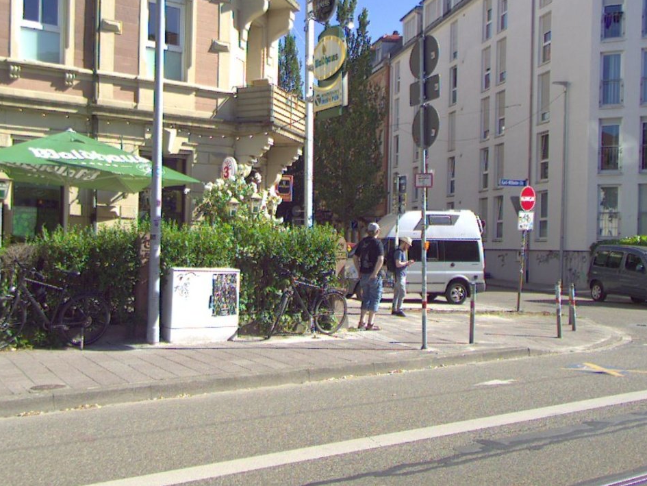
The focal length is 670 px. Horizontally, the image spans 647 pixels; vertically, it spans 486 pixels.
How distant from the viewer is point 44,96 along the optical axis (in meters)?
14.0

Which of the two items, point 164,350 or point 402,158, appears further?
point 402,158

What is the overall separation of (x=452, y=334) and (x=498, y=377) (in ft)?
9.79

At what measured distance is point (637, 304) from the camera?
19733 millimetres

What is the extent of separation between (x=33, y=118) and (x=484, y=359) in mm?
10554

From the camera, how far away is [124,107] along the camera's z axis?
15.0 meters

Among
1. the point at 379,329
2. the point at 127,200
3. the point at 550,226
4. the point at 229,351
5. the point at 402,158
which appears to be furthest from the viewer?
the point at 402,158

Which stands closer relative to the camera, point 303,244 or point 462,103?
point 303,244

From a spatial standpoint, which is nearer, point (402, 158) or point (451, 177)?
point (451, 177)

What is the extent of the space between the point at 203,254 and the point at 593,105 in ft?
80.8

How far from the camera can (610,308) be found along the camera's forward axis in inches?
726

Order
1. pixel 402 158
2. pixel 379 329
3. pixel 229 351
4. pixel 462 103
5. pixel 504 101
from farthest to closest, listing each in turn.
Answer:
pixel 402 158 → pixel 462 103 → pixel 504 101 → pixel 379 329 → pixel 229 351

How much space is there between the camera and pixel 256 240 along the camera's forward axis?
10.8 m

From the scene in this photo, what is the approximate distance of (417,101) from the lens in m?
9.82

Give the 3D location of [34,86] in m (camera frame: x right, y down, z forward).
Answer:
(-6.29, -3.27, 14.10)

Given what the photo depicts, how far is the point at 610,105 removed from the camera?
2989 cm

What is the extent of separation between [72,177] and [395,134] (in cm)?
4075

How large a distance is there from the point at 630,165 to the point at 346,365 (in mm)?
24936

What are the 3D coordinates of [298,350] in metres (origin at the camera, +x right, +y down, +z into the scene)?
(-0.35, 1.37, 8.93)

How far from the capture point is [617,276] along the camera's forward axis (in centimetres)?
2238

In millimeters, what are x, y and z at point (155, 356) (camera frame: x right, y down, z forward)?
(-2079, 1340, 8119)

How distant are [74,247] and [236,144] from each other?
854cm

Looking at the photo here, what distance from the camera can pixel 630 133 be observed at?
29591 mm
